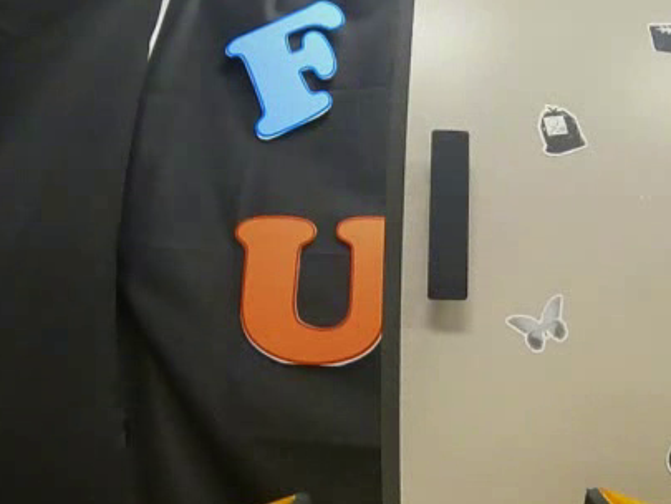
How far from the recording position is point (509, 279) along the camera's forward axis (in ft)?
1.279

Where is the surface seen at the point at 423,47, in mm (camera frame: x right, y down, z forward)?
(71, -211, 445)

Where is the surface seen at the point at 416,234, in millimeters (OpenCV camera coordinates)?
(62, -15, 407)

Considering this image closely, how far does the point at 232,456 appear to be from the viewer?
0.879 meters

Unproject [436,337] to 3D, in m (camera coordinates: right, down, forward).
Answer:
(0.075, 0.073, 0.390)

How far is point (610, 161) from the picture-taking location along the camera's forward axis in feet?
1.293

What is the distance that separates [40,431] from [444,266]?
773mm

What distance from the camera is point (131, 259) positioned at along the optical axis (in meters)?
0.963

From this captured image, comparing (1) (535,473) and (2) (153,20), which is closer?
(1) (535,473)

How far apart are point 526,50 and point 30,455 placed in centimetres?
95.7

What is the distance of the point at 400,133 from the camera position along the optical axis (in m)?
0.432

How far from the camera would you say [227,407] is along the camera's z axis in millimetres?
887

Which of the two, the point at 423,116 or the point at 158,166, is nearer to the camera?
the point at 423,116

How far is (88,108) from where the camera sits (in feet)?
2.965

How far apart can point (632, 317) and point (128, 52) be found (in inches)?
41.47

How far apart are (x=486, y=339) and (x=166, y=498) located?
0.828 m

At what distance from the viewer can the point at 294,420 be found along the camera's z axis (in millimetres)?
859

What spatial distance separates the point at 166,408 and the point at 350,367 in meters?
0.370

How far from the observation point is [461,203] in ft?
1.305

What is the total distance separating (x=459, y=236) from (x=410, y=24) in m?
0.233
